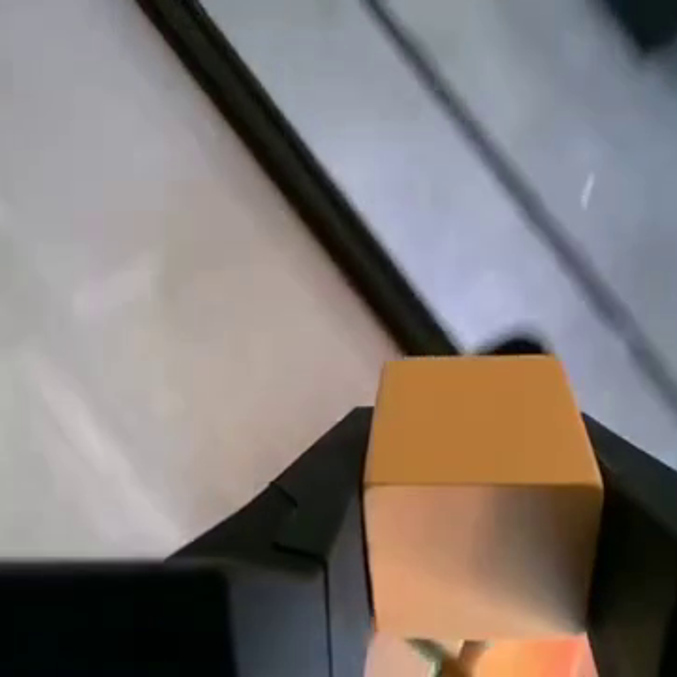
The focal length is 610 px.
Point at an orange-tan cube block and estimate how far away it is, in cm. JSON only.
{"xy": [482, 480], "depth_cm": 8.0}
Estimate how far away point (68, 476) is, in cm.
24.4
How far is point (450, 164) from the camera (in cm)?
167.4
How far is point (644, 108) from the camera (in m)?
2.376
